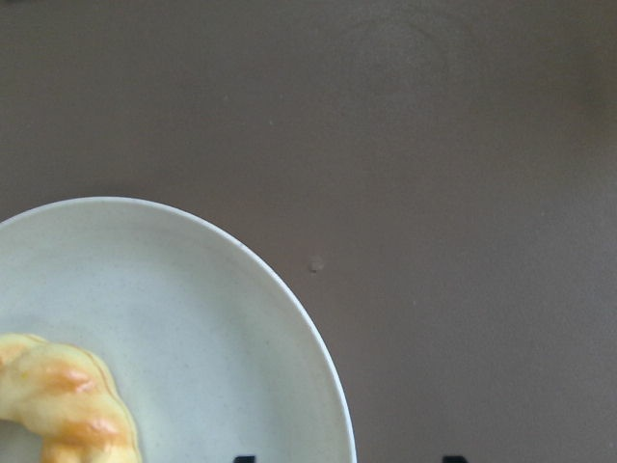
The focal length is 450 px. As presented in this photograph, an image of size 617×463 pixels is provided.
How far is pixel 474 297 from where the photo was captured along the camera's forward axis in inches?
7.23

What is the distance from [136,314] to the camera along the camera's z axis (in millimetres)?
201

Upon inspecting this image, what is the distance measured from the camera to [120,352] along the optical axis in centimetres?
20.0

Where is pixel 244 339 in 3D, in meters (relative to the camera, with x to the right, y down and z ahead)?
(-0.028, 0.047, 0.191)

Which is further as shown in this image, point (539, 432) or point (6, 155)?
point (6, 155)

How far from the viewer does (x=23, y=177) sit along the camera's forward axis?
0.22m

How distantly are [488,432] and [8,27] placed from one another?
300 millimetres

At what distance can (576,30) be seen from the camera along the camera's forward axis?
0.19 metres

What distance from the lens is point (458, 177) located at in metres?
0.19

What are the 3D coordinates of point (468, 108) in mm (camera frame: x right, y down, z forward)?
(69, -53, 193)

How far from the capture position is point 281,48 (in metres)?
0.21

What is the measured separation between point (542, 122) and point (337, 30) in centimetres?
9.9

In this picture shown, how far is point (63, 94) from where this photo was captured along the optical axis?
0.724 ft

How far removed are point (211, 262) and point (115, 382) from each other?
68 millimetres

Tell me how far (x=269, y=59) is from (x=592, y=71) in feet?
0.46

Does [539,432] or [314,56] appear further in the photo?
[314,56]

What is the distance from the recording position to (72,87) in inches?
8.68

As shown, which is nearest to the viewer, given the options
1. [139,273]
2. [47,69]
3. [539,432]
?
[539,432]

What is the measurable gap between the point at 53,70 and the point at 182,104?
0.07 m

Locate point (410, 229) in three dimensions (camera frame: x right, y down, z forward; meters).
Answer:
(0.043, 0.000, 0.191)

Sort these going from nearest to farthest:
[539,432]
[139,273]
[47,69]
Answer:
[539,432]
[139,273]
[47,69]

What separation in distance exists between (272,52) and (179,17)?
2.01 inches

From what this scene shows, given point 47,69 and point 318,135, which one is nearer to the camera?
point 318,135
